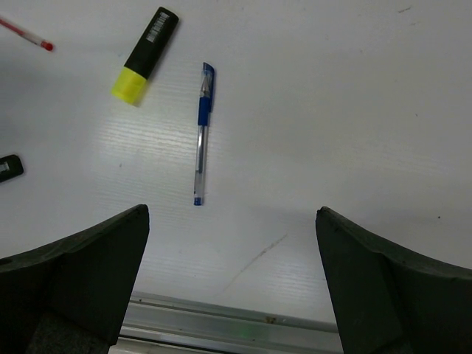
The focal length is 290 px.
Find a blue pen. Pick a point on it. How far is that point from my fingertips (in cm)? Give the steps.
Where the fingertips would meet: at (231, 212), depth ≈ 14.9 cm
Blue pen: at (205, 106), depth ≈ 29.9 cm
Forward = object depth − fingertip depth = 29.9 − 14.9 = 15.0 cm
Right of the fingertips ≈ -3.2 cm
Down from the fingertips ≈ -9.0 cm
Distance = √(forward² + right² + down²) = √(15.0² + (-3.2)² + (-9.0)²) = 17.8 cm
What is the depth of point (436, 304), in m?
0.06
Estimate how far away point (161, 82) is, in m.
0.31
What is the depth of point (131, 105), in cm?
31.1
